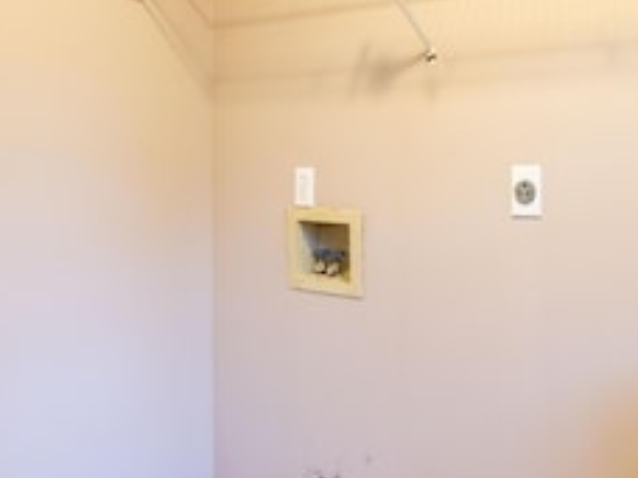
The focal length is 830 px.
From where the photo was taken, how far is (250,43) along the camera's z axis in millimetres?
2501

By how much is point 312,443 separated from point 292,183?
0.75m

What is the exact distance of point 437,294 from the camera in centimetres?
213

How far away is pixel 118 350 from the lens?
8.03 feet

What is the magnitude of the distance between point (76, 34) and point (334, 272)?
0.94 m

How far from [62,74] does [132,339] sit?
2.50ft

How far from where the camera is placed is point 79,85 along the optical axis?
7.50 ft

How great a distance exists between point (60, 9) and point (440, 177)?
3.54 feet

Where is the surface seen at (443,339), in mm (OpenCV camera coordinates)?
(328, 254, 2132)

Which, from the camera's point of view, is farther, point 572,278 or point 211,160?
point 211,160

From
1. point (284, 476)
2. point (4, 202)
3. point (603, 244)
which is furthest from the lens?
point (284, 476)

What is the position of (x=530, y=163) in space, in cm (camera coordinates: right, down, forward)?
(51, -18, 191)

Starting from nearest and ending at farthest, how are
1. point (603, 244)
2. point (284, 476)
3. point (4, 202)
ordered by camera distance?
point (603, 244) < point (4, 202) < point (284, 476)

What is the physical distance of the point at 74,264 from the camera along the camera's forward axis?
2.31 m

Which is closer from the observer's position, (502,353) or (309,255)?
(502,353)

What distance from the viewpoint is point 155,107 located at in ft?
8.09

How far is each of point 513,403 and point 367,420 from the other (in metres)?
0.46

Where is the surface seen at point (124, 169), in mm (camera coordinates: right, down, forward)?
(-527, -203, 2402)

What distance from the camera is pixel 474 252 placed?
80.5 inches

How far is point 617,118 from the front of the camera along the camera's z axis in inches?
69.4

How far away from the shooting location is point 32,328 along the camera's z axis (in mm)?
2243

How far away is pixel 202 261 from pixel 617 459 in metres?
1.37
